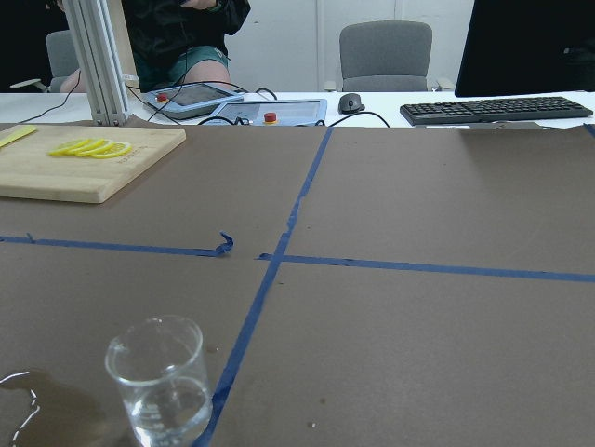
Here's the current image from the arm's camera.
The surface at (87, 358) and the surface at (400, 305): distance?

Approximately 0.235 m.

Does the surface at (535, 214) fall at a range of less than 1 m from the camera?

Yep.

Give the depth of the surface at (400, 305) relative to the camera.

The camera is 0.340 m from the surface at (400, 305).

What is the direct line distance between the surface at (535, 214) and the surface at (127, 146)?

That's roughly 0.542 m.

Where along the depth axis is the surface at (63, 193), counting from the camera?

About 0.522 m.

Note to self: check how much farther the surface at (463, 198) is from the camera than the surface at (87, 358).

Estimated 0.187 m.

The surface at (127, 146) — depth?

0.631 m or so.

